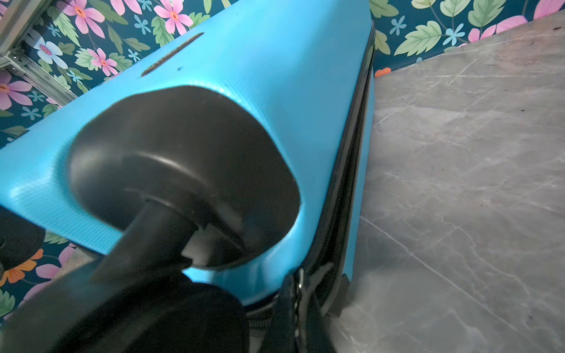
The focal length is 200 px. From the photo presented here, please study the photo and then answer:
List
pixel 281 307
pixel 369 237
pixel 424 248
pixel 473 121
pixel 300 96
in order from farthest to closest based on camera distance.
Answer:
pixel 473 121, pixel 369 237, pixel 424 248, pixel 300 96, pixel 281 307

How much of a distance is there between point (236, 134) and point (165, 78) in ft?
0.126

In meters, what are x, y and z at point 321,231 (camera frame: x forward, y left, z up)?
(0.103, -0.014, -0.029)

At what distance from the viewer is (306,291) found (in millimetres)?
80

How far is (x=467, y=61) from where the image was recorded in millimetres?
311

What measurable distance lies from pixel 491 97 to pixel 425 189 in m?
0.156

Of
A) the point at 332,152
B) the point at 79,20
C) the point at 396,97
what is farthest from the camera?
the point at 79,20

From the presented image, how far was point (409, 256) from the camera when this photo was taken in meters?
0.187

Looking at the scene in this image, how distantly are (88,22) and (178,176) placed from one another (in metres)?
0.645

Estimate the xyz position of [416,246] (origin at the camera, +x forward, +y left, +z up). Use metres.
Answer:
(0.189, -0.116, -0.068)

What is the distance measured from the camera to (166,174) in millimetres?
70

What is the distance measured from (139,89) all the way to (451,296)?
0.781 ft

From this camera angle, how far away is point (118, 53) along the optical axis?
48.6 cm

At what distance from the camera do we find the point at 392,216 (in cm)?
21.5

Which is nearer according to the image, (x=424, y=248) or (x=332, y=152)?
(x=332, y=152)

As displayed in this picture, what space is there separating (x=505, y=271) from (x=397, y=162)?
0.135 meters

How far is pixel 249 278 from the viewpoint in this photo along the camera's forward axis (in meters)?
0.099

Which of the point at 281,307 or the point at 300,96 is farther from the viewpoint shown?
the point at 300,96

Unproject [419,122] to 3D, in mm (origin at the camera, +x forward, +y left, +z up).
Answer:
(278, -175, 64)

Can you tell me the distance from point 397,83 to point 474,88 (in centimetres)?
11.3

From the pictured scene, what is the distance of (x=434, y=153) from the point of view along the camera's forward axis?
23.9 cm

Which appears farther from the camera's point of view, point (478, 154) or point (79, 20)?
point (79, 20)

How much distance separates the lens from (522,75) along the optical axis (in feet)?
0.829
